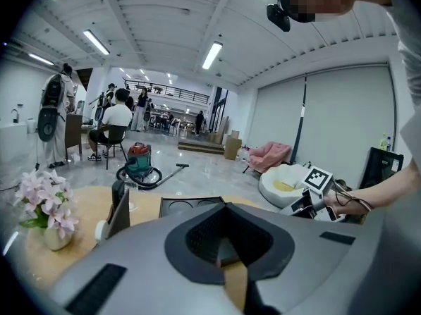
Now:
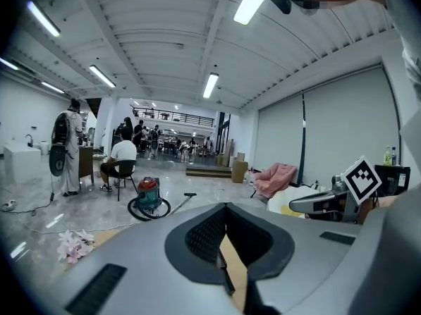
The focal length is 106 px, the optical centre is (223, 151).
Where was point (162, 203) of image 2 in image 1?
[153, 171]
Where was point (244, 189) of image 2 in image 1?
[236, 165]
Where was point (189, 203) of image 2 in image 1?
[181, 173]
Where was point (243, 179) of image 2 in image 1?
[236, 156]
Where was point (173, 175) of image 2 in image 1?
[164, 148]
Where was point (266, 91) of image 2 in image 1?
[269, 69]
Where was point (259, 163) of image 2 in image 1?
[253, 141]
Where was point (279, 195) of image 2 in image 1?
[272, 171]
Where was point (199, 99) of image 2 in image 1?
[198, 70]
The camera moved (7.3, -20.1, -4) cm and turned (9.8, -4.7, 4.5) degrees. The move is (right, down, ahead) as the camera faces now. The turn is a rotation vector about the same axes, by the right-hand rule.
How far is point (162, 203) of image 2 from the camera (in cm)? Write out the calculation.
Match in image 1: (153, 171)
Lens distortion: too large to triangulate
Depth by eye ≈ 154.5 cm
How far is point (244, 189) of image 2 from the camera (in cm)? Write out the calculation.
Match in image 1: (236, 165)
Lens distortion: small
Corrected for the turn = (236, 165) rotated by (-9.8, 4.7, -4.5) degrees = (247, 183)
Disparity in y = 183 - 189 = -6 px, too small to triangulate
Depth by eye ≈ 280.3 cm
